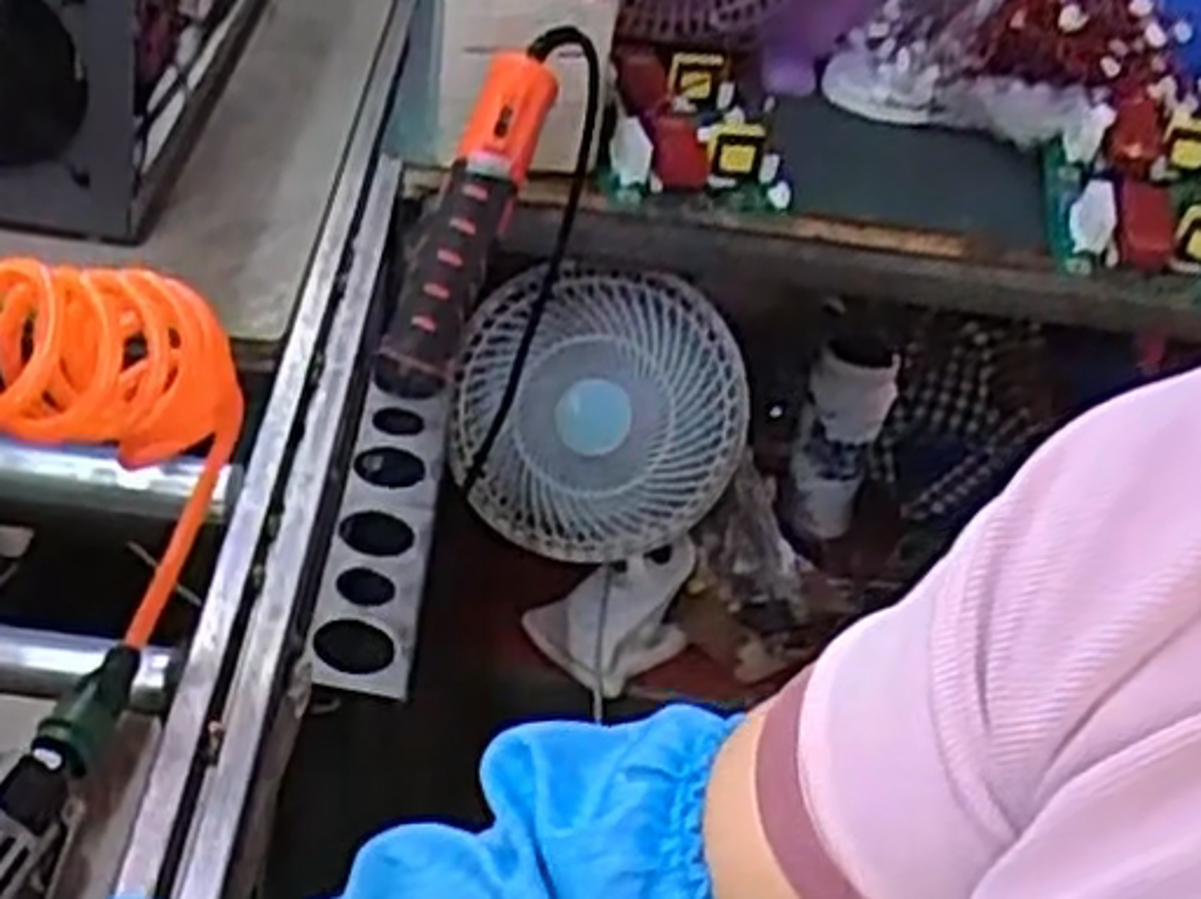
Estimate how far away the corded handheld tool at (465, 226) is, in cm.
88.7
